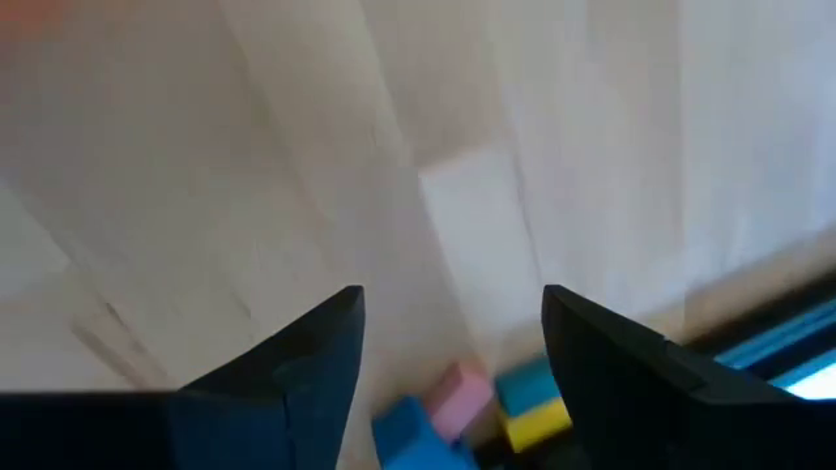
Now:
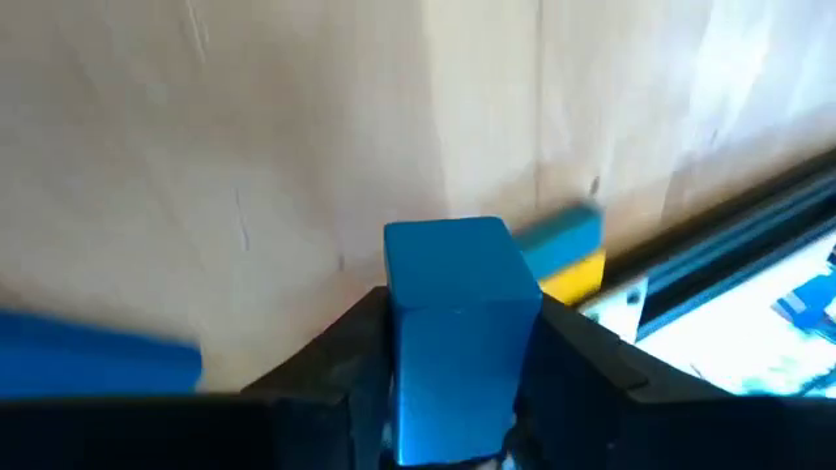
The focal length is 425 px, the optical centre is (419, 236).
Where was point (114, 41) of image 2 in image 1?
[265, 288]
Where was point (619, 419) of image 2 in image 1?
on the gripper
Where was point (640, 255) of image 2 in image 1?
hidden
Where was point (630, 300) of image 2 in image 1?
hidden
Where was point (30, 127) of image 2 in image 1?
[224, 336]
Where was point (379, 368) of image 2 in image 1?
on the gripper
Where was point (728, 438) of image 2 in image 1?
on the gripper
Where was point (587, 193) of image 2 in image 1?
hidden
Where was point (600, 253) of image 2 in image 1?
hidden
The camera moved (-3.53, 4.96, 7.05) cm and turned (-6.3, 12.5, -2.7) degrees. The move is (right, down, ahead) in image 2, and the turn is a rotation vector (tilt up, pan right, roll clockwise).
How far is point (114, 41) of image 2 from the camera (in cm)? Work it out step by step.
In image 1: (265, 288)
Lens distortion: small
With the camera's turn undone = (265, 288) rotated by (6.3, -12.5, 2.7) degrees = (149, 234)
Parallax in y = 234 - 41 = 193 px
Pixels from centre = 234 - 236 = -2 px
Depth = (focal length × move down - pixels from centre × move ahead) / parallax = (425 × 4.96 - (-2) × 7.05) / 193 = (2108 - (-14.1)) / 193 = 2122.1 / 193 = 11.0 cm
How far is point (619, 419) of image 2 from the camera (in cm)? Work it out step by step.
In image 1: it moves with the camera, so can't triangulate
Depth by eye ≈ 6.2 cm
